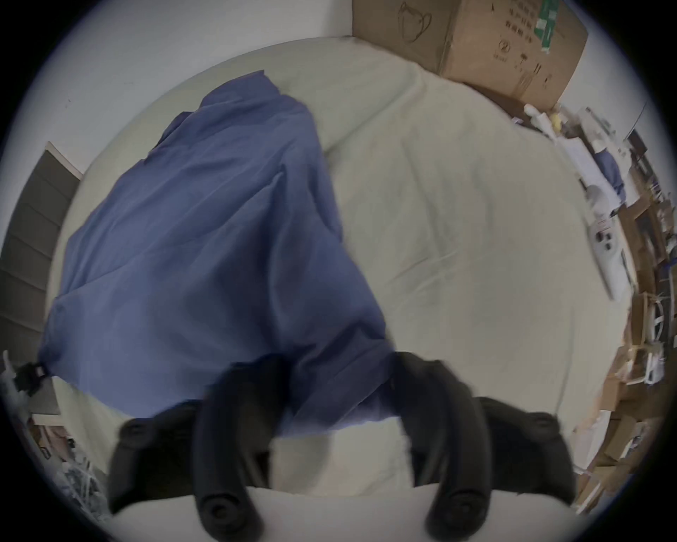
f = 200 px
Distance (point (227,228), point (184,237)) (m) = 0.046
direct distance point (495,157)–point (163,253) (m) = 0.352
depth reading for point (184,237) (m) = 0.134
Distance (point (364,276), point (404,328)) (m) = 0.040
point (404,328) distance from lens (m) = 0.112
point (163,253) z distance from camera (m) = 0.130
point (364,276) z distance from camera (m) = 0.121
